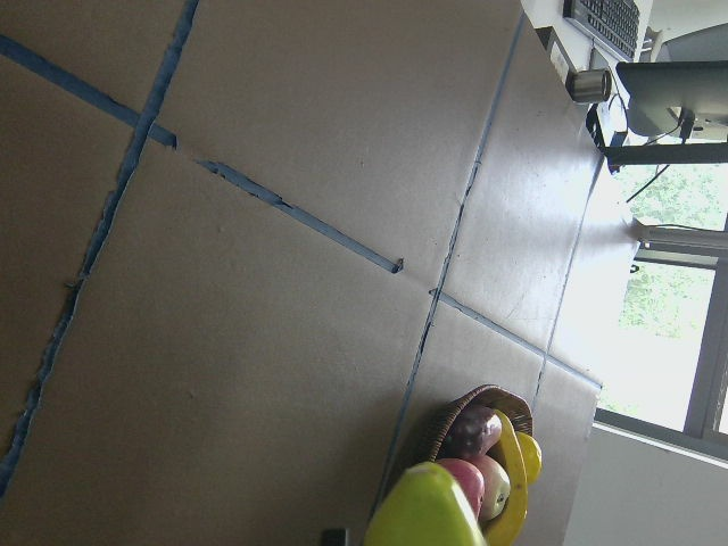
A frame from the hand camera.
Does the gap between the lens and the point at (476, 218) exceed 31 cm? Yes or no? yes
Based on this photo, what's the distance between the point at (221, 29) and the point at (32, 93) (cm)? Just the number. 13.7
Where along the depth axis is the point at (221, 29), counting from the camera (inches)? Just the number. 14.7
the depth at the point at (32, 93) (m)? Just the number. 0.291
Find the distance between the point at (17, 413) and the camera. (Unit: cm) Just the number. 30.8
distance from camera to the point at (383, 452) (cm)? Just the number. 59.7
